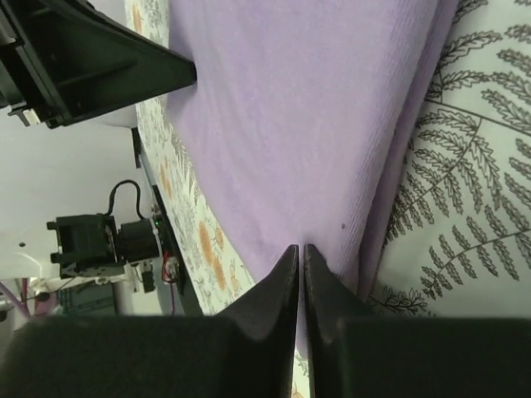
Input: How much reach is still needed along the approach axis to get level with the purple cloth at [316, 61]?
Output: That'd be 3.2 centimeters.
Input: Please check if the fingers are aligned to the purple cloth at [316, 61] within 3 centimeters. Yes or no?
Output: no
